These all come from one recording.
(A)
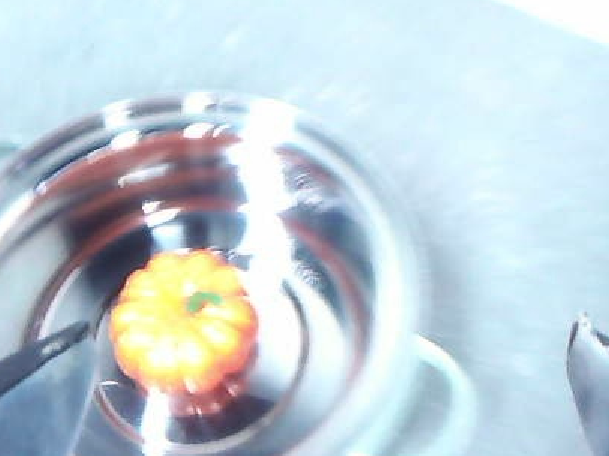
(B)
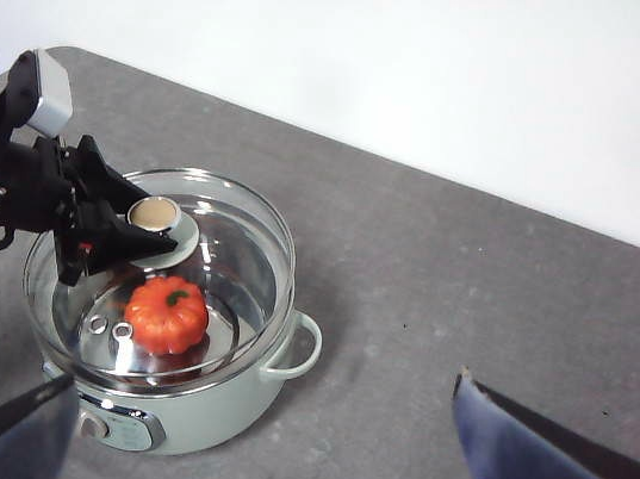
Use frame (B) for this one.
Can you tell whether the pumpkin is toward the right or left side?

left

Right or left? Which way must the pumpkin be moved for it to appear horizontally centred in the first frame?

right

